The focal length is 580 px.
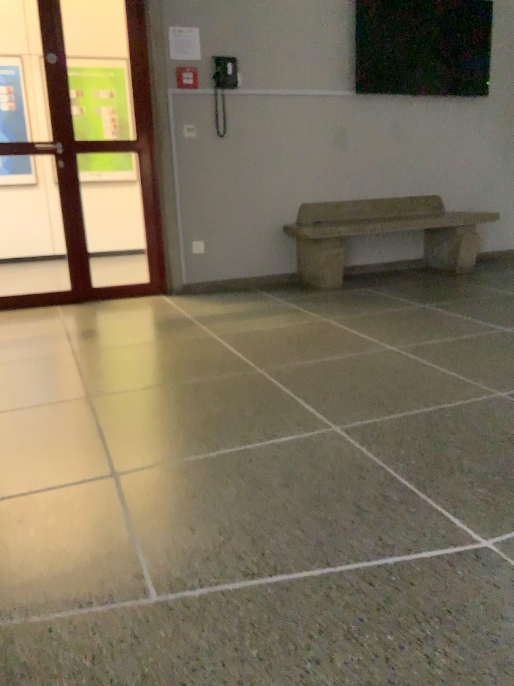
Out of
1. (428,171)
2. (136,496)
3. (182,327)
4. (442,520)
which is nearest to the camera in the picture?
(442,520)

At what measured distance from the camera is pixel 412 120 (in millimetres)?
4699

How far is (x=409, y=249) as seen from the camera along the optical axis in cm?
457

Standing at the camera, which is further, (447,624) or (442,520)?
(442,520)

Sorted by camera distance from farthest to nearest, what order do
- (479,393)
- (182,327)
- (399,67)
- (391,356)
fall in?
(399,67), (182,327), (391,356), (479,393)

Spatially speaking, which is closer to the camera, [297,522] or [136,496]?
[297,522]

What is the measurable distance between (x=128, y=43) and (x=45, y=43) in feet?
1.77

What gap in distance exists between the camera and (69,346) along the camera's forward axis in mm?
2975

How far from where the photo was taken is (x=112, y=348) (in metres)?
2.89

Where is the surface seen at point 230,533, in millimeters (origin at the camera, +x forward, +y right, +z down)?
(1354, -60, 465)

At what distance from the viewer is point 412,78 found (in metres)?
4.55

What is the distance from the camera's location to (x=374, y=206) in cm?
461

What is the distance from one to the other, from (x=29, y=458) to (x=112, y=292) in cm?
267

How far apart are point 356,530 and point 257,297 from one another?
9.26ft

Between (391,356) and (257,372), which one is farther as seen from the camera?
(391,356)

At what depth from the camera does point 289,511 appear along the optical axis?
143cm

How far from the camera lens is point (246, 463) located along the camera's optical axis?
1682mm

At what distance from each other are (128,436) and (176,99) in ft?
9.57

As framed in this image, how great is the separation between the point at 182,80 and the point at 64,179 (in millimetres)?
1068

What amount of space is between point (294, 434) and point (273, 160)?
3033 millimetres

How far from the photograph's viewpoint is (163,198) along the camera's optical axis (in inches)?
165

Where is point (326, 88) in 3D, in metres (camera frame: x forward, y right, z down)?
(4.41, 0.54, -1.89)

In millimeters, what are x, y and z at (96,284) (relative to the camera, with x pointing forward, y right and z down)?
(4277, -1185, -382)
